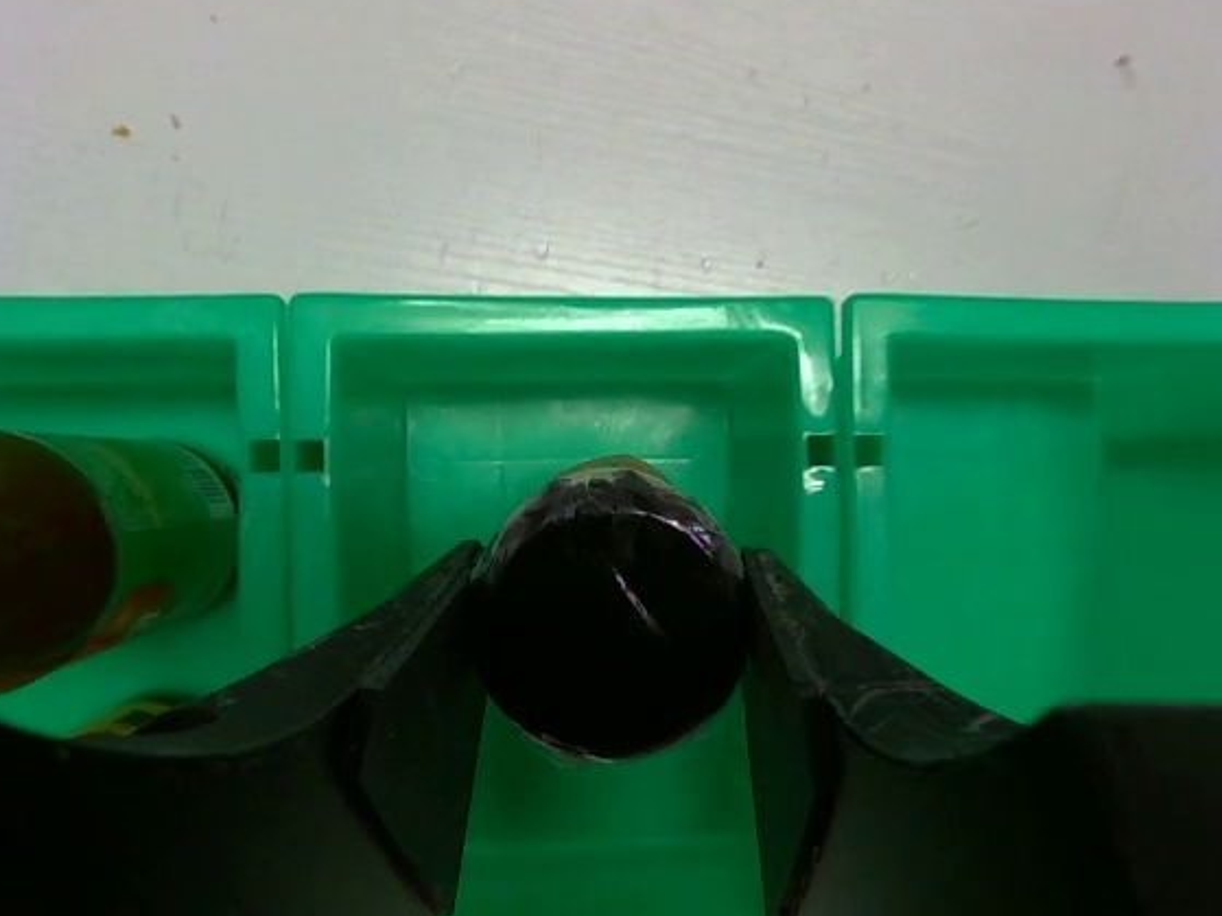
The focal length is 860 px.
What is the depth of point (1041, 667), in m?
0.275
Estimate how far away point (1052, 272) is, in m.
0.279
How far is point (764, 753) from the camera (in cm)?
11.2
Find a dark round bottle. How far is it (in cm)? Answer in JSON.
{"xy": [611, 632], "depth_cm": 11.8}
